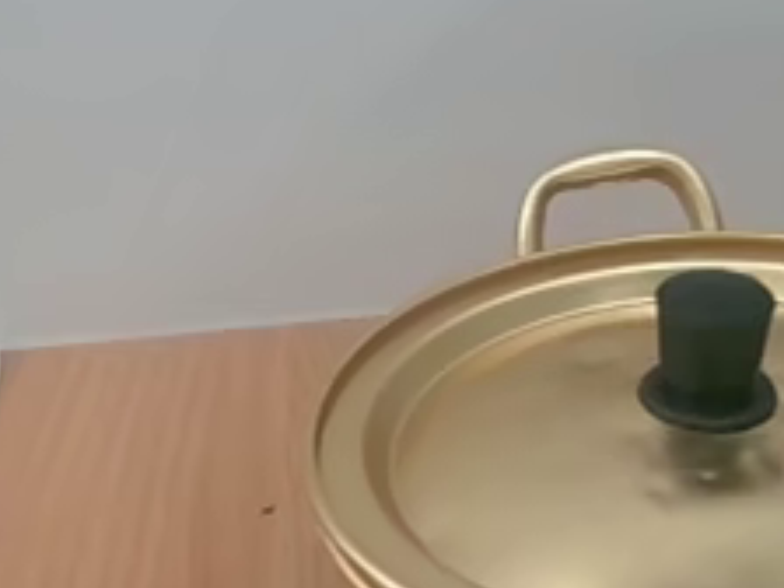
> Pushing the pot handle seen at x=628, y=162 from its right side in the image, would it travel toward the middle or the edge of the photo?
the middle
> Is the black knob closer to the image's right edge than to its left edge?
yes
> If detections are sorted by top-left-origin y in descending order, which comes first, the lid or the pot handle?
the lid
